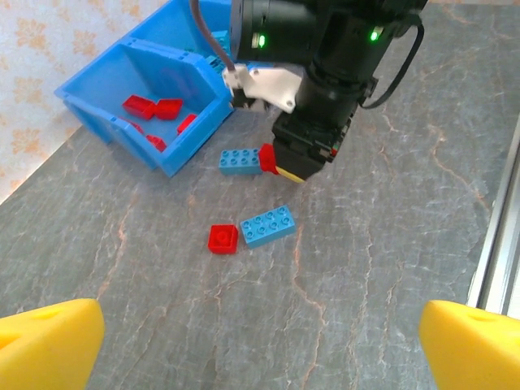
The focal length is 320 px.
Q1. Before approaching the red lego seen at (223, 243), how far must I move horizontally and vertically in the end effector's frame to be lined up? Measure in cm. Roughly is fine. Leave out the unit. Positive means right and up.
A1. [-5, -16]

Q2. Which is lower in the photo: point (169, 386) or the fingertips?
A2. Point (169, 386).

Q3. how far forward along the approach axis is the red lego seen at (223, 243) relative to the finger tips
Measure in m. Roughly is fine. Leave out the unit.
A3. 0.27

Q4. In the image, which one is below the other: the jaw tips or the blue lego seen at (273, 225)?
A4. The jaw tips.

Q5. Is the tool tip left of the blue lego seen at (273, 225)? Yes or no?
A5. Yes.

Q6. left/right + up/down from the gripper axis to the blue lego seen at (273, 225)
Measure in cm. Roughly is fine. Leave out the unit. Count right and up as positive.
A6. [2, -13]

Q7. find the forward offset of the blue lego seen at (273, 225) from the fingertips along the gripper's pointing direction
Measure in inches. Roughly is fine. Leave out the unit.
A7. 11

